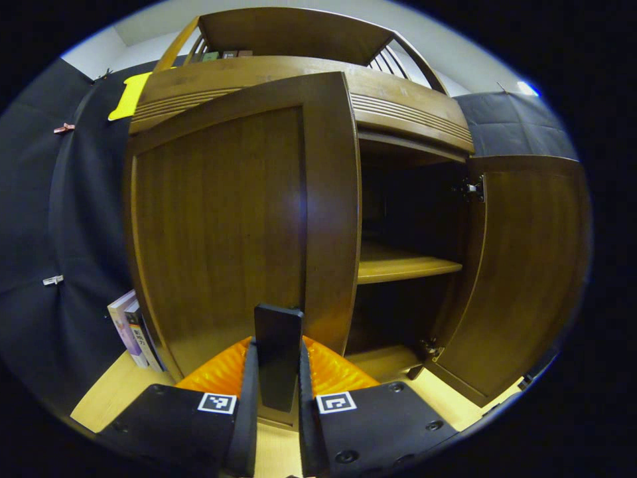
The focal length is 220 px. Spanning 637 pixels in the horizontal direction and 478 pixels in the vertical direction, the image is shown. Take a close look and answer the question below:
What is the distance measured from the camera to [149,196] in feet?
0.560

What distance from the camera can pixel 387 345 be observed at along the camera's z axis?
48.9 centimetres

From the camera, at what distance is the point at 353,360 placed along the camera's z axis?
0.435 m

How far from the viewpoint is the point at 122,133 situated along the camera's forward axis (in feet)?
1.433

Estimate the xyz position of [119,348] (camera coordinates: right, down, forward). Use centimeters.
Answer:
(-89.9, 61.1, 52.7)

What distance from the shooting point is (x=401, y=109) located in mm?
251

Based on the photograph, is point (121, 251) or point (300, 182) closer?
point (300, 182)

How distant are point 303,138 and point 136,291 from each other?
0.985ft

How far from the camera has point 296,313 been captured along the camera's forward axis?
0.354 ft

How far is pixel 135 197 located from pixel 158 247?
0.083 metres

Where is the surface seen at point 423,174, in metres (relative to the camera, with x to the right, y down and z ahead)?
(0.253, -0.166, 0.438)

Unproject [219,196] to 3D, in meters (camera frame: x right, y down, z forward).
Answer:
(-0.076, -0.039, 0.149)

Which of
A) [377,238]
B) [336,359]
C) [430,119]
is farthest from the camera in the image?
[377,238]

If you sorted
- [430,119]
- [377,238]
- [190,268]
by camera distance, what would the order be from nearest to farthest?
[190,268] < [430,119] < [377,238]

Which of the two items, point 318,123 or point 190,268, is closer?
point 318,123

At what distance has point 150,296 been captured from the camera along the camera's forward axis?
0.203 meters

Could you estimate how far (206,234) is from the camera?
158 mm

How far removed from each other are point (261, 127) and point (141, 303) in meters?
0.299

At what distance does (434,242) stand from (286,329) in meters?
0.418

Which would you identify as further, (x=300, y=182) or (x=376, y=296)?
(x=376, y=296)

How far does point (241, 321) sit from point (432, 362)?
1.487 feet

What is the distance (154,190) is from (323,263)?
190mm

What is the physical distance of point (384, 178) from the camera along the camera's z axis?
2.043 ft
